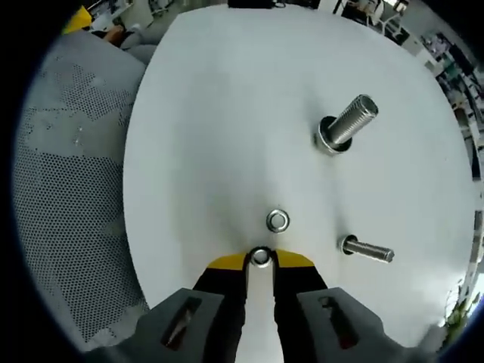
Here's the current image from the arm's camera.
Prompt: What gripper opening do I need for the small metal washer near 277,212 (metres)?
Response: about 0.019 metres

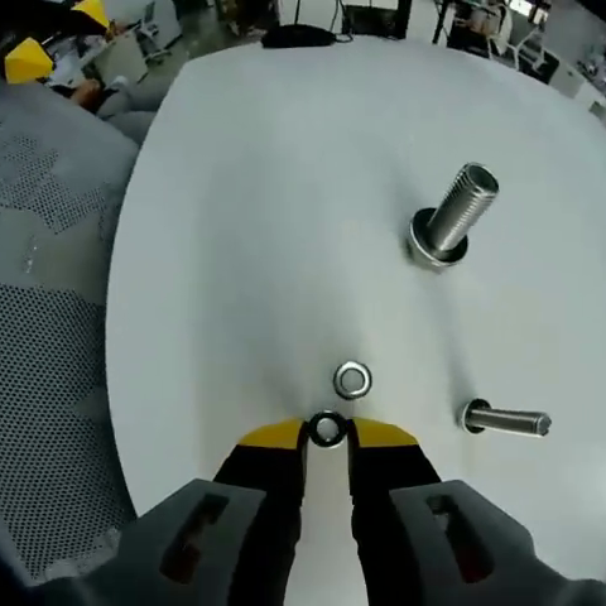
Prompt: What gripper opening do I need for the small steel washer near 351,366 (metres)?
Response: about 0.020 metres

